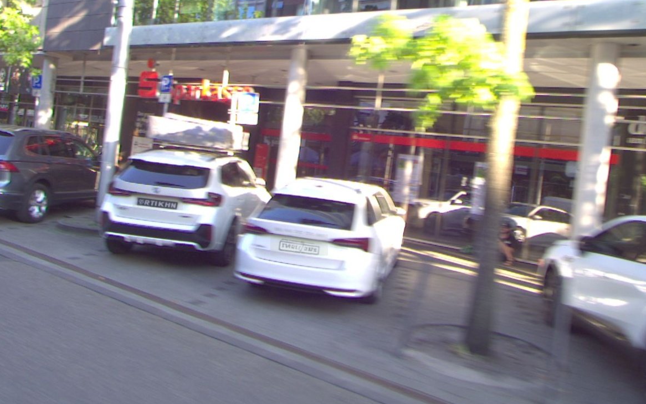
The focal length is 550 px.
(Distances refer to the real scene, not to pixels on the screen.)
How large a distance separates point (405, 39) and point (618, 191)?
8383 mm

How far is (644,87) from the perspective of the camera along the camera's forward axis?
34.6ft

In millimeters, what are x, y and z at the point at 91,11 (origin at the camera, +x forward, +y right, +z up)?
(16292, -6803, 5417)

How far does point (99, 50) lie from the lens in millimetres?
15933

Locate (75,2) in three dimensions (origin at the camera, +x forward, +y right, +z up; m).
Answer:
(16.80, -7.50, 5.86)

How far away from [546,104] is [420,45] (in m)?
7.98

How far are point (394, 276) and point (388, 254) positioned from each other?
1.43m

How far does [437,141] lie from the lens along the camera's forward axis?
13.3 m

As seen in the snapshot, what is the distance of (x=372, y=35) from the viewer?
185 inches

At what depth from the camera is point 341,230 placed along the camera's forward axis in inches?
247

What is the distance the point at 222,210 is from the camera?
7918 millimetres

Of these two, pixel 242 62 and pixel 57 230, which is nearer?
pixel 57 230

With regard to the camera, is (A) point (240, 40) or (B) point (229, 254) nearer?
(B) point (229, 254)

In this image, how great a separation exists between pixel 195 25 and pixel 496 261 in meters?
10.5

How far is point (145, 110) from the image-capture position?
19905 mm

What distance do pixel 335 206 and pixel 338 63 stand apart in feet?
22.0

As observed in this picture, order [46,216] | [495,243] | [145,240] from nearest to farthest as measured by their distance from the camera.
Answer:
[495,243] → [145,240] → [46,216]

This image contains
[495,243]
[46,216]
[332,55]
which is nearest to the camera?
[495,243]

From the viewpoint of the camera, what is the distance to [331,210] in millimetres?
6489

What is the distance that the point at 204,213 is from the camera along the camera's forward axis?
7.71 meters

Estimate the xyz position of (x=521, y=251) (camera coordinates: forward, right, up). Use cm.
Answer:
(1227, 451, -109)

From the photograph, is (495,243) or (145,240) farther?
(145,240)

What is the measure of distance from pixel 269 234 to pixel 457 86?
2.66 m
